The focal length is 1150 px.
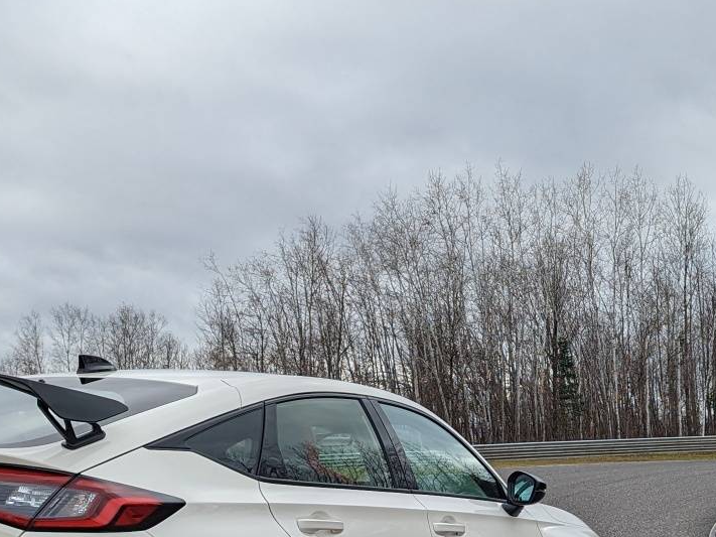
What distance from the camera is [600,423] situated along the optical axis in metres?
52.0

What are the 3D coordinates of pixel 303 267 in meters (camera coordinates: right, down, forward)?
(-2.16, 0.02, 51.54)

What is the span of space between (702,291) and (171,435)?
53.1 m

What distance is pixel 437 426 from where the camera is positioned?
5.66 m

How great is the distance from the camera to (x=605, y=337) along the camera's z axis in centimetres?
5204

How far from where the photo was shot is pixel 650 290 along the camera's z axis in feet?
173

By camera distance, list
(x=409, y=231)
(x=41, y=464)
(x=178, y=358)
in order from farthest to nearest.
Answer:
(x=178, y=358) → (x=409, y=231) → (x=41, y=464)

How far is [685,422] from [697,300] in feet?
19.6

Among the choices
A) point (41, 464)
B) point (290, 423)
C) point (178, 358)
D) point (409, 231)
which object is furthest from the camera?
point (178, 358)

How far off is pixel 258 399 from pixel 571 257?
46.5 metres

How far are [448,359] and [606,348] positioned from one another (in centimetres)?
785

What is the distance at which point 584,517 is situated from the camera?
17239 mm

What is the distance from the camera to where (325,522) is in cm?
451

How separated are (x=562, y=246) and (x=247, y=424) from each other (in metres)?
46.4

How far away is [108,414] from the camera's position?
4.13 metres

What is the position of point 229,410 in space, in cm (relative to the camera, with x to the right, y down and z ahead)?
(-47, 54, 455)

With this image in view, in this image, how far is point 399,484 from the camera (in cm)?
506

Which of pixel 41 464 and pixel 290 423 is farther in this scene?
pixel 290 423

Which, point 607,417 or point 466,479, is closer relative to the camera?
point 466,479

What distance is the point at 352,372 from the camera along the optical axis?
51.9 meters

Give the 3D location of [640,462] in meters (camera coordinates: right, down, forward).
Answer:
(7.69, 5.33, 30.76)

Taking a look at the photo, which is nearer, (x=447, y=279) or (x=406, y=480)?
(x=406, y=480)

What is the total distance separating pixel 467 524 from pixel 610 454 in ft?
105
